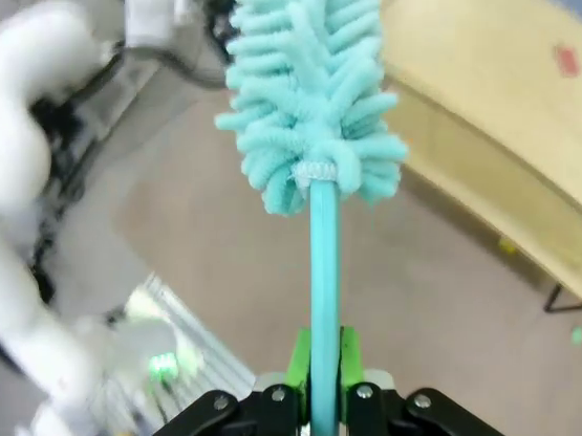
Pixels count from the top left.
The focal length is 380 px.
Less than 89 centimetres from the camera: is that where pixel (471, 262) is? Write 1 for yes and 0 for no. 1
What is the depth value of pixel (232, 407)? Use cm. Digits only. 9.3
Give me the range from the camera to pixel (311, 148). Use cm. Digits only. 12.7
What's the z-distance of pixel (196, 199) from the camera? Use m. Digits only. 0.773
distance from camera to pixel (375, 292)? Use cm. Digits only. 60.2
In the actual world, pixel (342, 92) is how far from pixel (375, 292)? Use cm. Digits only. 51.9
